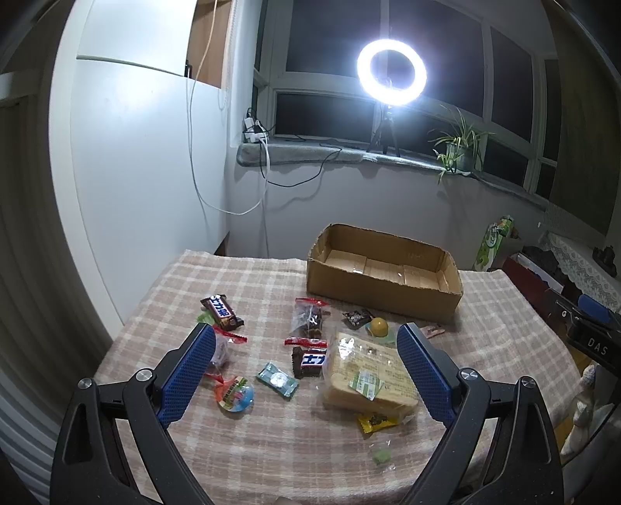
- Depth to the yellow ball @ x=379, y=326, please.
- ~31.8 cm
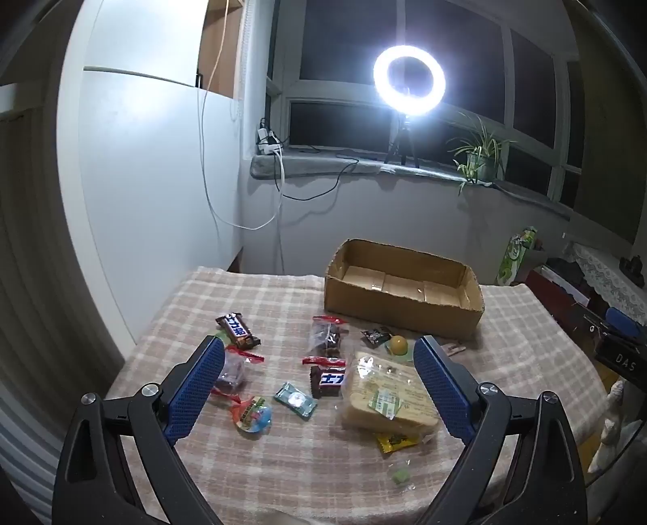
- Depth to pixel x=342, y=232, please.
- ~87.2 cm
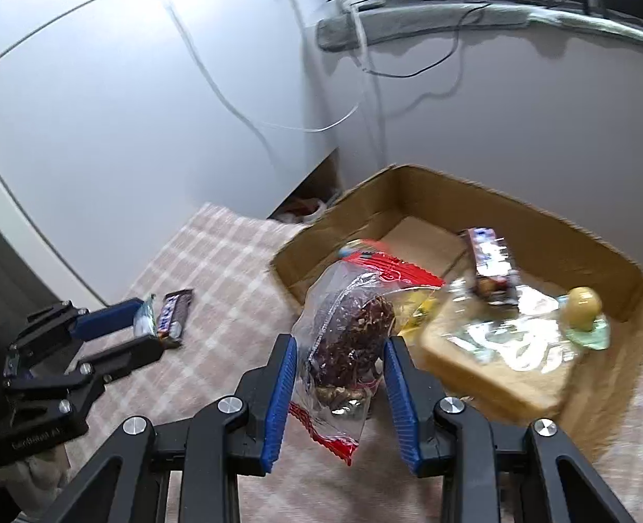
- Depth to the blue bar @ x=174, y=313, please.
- ~31.4 cm
